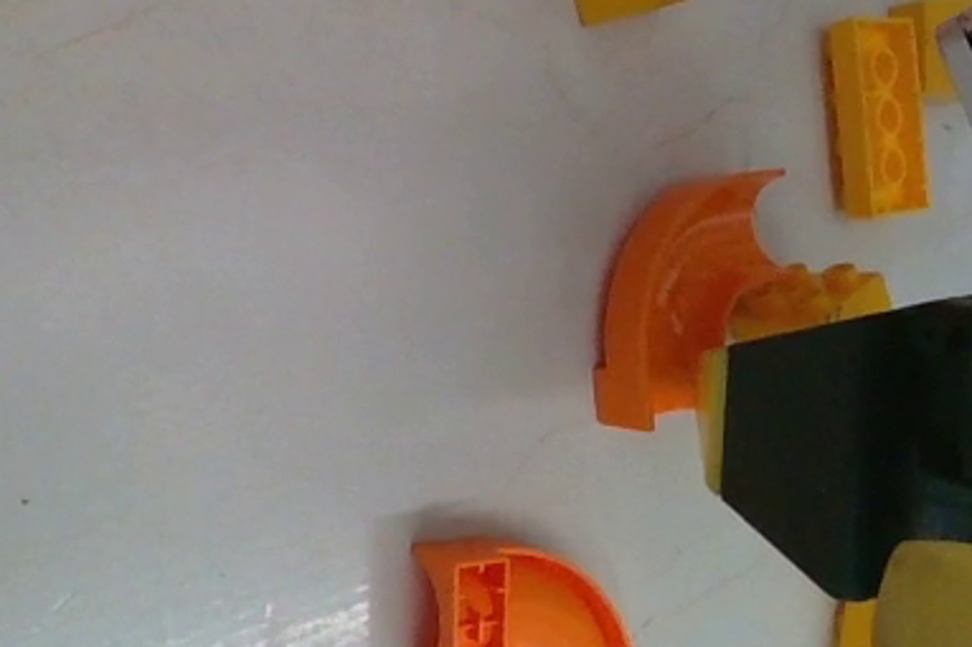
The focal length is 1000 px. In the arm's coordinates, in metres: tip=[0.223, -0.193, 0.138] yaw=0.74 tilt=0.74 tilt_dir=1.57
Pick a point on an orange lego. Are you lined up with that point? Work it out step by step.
Orange lego: pixel (518, 622)
Going straight down, the gripper lands at: (54, 447)
Error right in the picture ≈ 0.106 m
Error up in the picture ≈ -0.050 m
Picture right, in the arm's axes = (cos(yaw), sin(yaw)) = (cos(0.74), sin(0.74)) = (0.738, 0.674)
Picture up, in the arm's axes = (-sin(yaw), cos(yaw)) = (-0.674, 0.738)
Move = error right × picture right + error up × picture up = 0.106 × (0.738, 0.674) + (-0.050) × (-0.674, 0.738) = (0.112, 0.035) m
New position = tip + move = (0.223, -0.193) + (0.112, 0.035) = (0.335, -0.158) m
Length of the move = √(0.112² + 0.035²) = 0.117 m
Lined up (within 0.02 m)? 0.117 ≥ 0.02, so no
